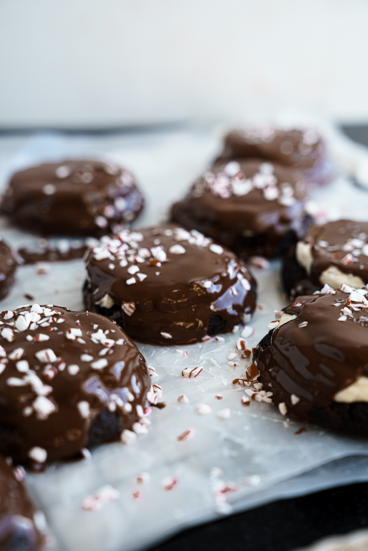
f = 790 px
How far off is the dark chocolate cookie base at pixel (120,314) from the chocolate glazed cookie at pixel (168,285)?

Approximately 0.8 in

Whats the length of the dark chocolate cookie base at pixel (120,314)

Approximately 2.5 in

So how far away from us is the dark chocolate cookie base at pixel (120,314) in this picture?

Approximately 11.6 in

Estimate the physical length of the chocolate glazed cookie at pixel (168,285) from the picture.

Approximately 2.5 in

